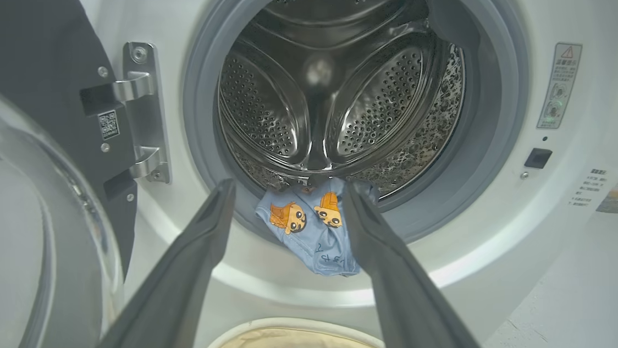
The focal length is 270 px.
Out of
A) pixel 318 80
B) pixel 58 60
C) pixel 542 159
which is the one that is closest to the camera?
pixel 58 60

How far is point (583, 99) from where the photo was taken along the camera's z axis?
0.262 metres

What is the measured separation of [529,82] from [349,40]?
1.229 feet

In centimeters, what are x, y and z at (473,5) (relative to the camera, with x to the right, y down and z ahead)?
(13.3, -13.7, 21.4)

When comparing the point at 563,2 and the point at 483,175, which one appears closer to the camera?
the point at 563,2

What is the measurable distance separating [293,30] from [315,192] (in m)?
0.359

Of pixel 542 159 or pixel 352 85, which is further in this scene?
pixel 352 85

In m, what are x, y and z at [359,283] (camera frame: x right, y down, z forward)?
(0.072, 0.157, 0.404)

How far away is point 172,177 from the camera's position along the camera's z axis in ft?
0.971

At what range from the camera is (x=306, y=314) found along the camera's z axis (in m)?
0.404

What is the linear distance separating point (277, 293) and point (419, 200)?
0.235 metres

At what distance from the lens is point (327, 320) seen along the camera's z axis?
409 mm

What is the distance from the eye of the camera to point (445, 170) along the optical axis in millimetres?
345

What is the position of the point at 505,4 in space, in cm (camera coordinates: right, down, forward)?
(16.2, -13.9, 21.6)

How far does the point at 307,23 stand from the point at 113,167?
0.464m

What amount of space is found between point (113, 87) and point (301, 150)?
0.517m

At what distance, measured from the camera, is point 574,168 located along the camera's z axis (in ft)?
0.961

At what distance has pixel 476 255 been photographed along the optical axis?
36.7cm

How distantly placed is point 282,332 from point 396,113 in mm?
513

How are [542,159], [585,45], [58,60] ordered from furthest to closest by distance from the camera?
[542,159], [585,45], [58,60]

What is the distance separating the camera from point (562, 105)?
0.268 metres

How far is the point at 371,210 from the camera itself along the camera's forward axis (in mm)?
90

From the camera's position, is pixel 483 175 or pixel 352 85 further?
pixel 352 85
